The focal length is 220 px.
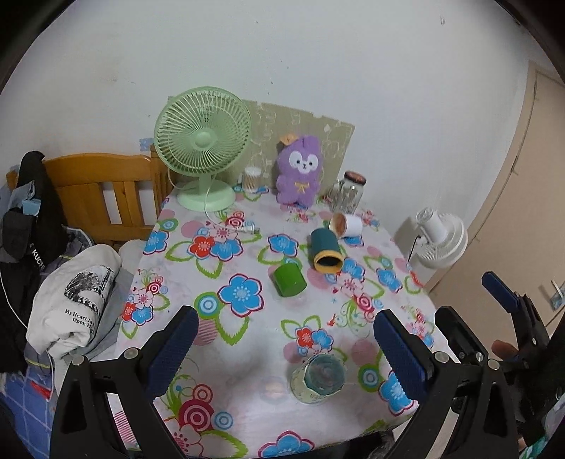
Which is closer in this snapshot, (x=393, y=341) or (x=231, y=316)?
(x=393, y=341)

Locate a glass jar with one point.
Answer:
(348, 192)

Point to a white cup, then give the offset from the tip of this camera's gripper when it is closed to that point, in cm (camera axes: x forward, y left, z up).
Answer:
(346,225), offset (42.1, -16.2, 9.1)

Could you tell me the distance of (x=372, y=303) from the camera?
0.44 metres

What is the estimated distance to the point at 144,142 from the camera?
0.52m

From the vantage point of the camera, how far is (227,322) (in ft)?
1.13

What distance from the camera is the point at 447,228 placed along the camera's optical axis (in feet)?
2.57

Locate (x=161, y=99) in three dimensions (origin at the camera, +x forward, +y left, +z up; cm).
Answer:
(44.6, 35.6, 42.8)

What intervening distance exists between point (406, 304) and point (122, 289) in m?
0.75

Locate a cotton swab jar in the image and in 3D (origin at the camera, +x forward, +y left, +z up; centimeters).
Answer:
(251, 177), at (64.0, 10.0, 21.2)

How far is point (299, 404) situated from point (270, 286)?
230 mm

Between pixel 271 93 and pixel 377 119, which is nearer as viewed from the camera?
pixel 271 93

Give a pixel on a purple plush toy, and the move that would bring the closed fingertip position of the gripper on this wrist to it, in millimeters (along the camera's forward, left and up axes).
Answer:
[300,171], offset (479, -47, 254)

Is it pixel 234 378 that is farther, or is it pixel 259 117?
pixel 259 117

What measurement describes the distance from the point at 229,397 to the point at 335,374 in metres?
0.15

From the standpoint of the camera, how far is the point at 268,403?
25.5 centimetres

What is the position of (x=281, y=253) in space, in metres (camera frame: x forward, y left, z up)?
(0.499, 0.006, -0.015)

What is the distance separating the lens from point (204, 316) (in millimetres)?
340

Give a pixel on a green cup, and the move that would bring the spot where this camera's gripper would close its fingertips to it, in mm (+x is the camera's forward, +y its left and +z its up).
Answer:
(290, 279), offset (256, -10, -25)

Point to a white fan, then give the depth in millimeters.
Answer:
(438, 240), 786 millimeters

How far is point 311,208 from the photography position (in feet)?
2.24

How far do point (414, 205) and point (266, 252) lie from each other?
0.81 meters

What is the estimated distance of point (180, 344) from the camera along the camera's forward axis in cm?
8.9
